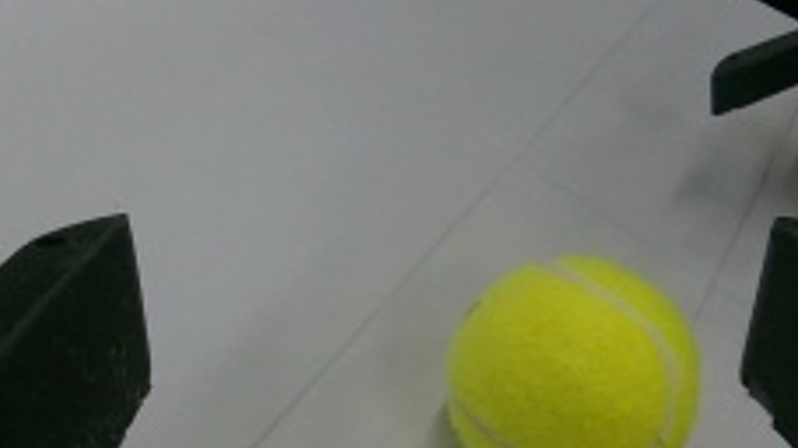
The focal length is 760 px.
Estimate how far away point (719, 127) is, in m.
0.37
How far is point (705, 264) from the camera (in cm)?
30.5
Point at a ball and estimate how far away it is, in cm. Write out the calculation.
Location: (568, 379)
Edge pixels: (446, 381), (698, 381)
Size in the image = 698 − 446 = 252 px
True size ≈ 6.3 cm
Distance = focal length × true size / size in the image = 760 × 6.3 / 252 = 19.0 cm
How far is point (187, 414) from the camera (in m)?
0.21
